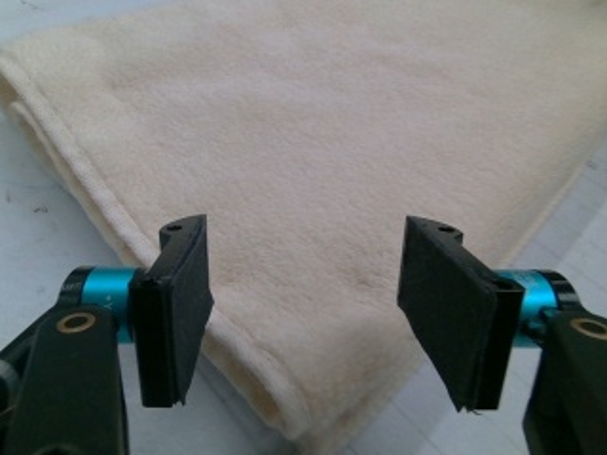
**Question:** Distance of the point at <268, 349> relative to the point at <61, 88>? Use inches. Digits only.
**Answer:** 5.0

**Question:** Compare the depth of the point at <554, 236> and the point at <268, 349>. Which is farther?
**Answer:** point at <554, 236>

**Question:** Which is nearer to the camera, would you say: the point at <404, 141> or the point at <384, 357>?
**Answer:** point at <384, 357>

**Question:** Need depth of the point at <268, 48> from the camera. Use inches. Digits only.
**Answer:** 7.7

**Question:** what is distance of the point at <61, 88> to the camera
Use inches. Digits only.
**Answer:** 5.9

